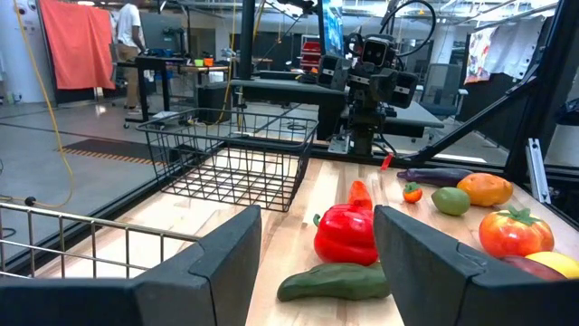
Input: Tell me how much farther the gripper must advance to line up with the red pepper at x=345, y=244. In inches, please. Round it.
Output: 7 inches.
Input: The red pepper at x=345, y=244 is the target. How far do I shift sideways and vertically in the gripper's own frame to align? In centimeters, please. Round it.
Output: 5 centimeters right, 15 centimeters down.
